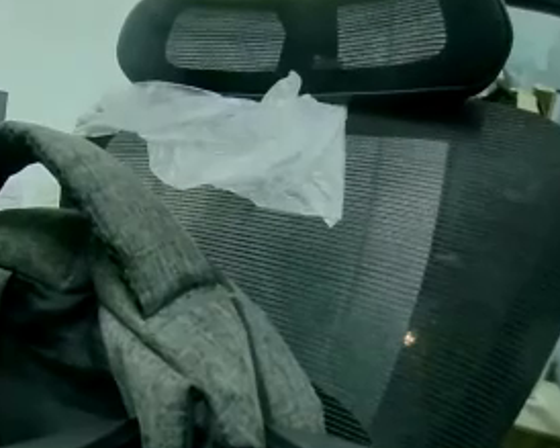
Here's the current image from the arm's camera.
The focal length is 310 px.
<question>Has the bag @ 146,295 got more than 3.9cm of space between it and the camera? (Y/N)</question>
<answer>Y</answer>
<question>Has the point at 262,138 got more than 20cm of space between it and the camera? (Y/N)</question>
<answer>Y</answer>
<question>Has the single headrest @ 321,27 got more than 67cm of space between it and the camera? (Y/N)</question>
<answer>N</answer>
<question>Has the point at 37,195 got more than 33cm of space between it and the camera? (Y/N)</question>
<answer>Y</answer>
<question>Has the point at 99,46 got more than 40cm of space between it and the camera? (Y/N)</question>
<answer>Y</answer>
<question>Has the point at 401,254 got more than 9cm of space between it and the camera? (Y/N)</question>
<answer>Y</answer>
